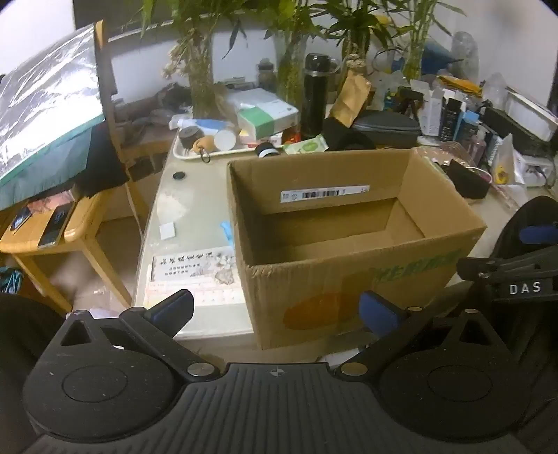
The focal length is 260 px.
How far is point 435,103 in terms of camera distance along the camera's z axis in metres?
0.63

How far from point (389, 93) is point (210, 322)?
0.84 meters

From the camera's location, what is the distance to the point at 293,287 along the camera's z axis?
0.20 m

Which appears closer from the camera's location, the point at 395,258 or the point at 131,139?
the point at 395,258

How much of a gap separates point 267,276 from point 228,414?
14.3cm

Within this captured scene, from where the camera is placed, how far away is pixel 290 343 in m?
0.28

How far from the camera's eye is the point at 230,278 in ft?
1.25

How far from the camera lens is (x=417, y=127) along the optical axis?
594mm

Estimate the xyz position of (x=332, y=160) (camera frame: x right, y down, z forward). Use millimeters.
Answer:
(72, -91, 315)

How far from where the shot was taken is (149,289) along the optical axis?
14.20 inches

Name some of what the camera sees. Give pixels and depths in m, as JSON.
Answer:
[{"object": "barcode label", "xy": [324, 192], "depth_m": 0.341}, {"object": "table", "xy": [181, 199], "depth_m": 0.511}, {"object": "open cardboard box", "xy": [348, 279], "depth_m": 0.211}]

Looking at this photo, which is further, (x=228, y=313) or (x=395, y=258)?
(x=228, y=313)

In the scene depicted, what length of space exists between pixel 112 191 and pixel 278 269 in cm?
70.9

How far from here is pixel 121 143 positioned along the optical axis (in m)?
0.87

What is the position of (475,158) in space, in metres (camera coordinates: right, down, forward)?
(0.599, -0.222, 0.585)

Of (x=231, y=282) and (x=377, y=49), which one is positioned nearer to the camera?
(x=231, y=282)

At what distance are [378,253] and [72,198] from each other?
2.367 ft

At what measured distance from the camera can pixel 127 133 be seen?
0.89 meters
